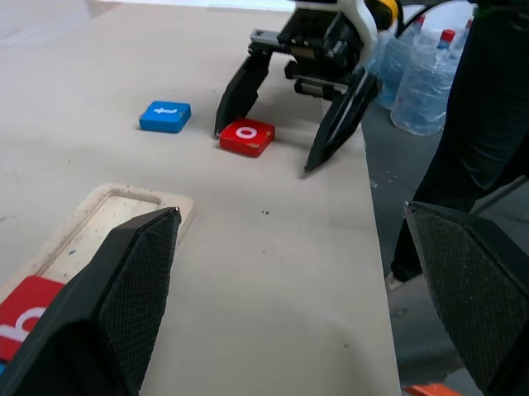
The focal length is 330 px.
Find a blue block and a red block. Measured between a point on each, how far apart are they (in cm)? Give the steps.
Blue block: pixel (162, 115), depth ≈ 24.6 cm
Red block: pixel (246, 136), depth ≈ 23.0 cm
Difference across the image ≈ 6.8 cm
Depth difference = 24.6 - 23.0 = 1.6 cm
Distance = √(difference across the image² + depth difference²) = √(6.8² + 1.6²) = 7.0 cm
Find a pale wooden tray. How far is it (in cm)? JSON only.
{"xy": [112, 204], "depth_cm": 18.5}
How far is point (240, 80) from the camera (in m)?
0.243
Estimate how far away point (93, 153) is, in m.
0.221
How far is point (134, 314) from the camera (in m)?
0.068
